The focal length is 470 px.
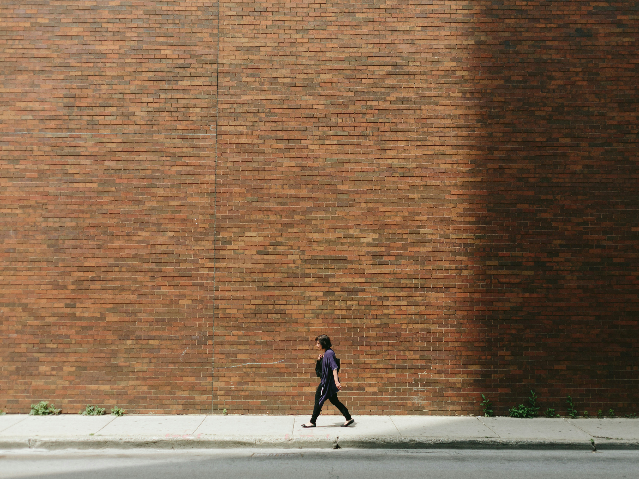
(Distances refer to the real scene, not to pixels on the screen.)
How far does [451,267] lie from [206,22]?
21.5ft

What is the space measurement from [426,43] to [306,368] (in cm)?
655

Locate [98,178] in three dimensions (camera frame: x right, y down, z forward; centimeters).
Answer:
(-413, -115, 880)

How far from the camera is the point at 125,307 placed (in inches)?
341

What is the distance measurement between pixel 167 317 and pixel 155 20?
5.60 m

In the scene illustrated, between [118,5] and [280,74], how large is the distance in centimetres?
334

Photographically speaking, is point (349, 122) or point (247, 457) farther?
point (349, 122)

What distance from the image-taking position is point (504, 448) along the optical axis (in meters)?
7.06

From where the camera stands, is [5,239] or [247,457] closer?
[247,457]

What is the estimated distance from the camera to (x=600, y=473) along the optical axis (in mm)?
6106

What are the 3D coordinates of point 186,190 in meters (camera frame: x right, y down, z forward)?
(-2.49, -0.92, 8.82)

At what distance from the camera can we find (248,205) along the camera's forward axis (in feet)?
28.9

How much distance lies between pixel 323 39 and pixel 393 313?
5346 mm

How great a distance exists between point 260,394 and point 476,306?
4274 millimetres

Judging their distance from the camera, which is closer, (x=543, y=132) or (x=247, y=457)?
(x=247, y=457)

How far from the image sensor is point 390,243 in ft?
28.8

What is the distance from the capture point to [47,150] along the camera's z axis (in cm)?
882

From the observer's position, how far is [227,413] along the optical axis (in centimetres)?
845

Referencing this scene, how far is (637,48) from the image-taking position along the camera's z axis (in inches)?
350

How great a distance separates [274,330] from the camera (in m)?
8.63

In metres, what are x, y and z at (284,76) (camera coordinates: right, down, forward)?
(-0.66, -3.11, 8.94)
